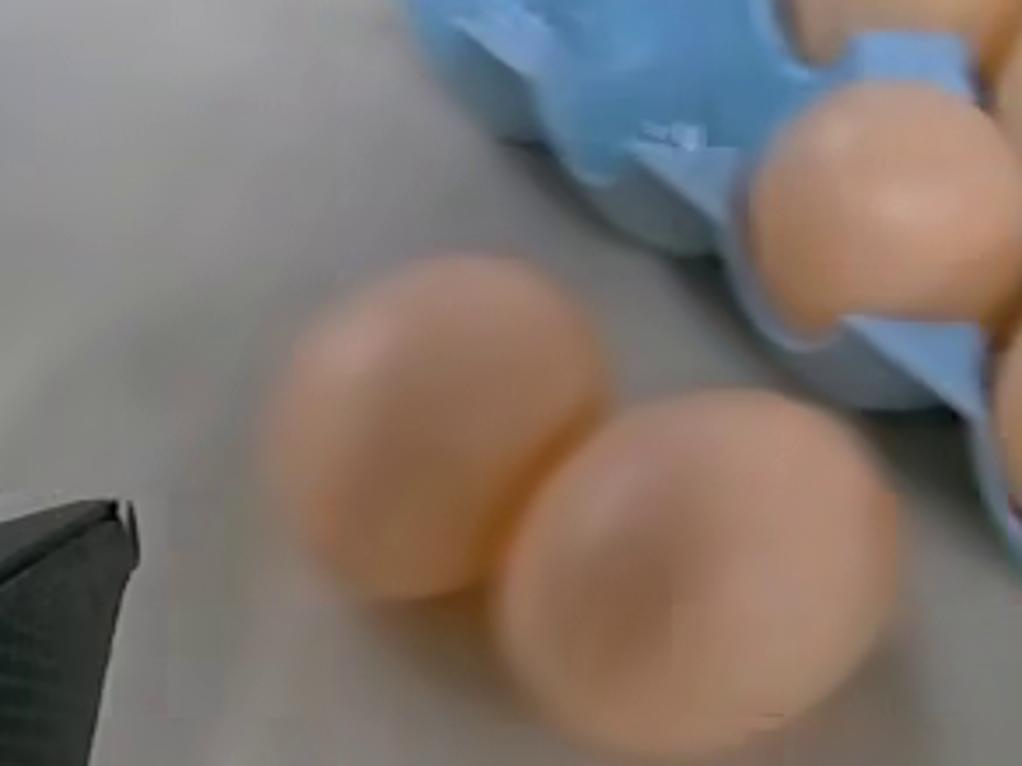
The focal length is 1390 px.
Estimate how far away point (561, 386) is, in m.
0.17
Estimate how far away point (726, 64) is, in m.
0.24
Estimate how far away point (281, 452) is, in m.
0.16
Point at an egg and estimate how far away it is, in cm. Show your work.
Location: (705, 568)
Opposite edges: (502, 575), (897, 575)
Span in pixels = 897 - 502 = 395 px
Physical span ≈ 4.4 cm
Distance = focal length × physical span / span in pixels = 1390 × 4.4 / 395 = 15.5 cm
